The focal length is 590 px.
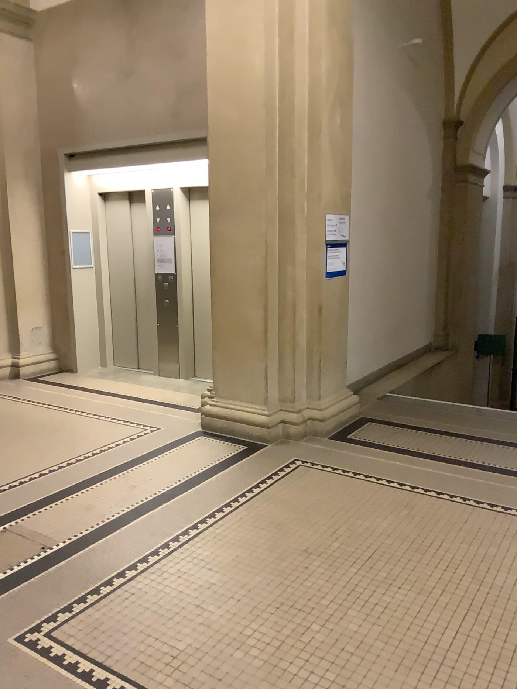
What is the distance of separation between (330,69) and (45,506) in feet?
12.6

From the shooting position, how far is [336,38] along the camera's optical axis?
4.66 meters

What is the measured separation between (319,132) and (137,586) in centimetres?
355

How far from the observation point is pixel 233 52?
4.46 meters

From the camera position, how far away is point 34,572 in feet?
9.44

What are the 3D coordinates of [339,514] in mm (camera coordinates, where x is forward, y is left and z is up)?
(3473, -474, -1002)

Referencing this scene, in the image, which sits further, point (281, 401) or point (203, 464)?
point (281, 401)

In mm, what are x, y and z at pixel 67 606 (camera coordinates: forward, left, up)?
(2619, 847, -1162)

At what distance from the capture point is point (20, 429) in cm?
497

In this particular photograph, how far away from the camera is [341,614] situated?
8.38ft

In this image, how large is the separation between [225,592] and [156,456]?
1.85 m

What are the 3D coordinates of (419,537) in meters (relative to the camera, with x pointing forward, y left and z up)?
(3.19, -0.87, -1.04)

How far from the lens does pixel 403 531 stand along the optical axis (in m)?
3.26

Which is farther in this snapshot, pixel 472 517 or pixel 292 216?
pixel 292 216

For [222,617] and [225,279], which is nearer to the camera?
[222,617]

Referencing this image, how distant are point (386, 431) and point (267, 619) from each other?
2635mm

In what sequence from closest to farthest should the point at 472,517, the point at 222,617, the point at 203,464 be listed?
the point at 222,617
the point at 472,517
the point at 203,464

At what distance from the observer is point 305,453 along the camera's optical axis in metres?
4.46

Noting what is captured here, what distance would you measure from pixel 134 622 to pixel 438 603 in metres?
1.33

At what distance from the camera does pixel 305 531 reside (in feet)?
10.8

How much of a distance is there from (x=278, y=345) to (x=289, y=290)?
0.46 metres

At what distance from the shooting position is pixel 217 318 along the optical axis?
16.2 feet

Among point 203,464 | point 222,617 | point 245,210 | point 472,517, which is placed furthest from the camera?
point 245,210
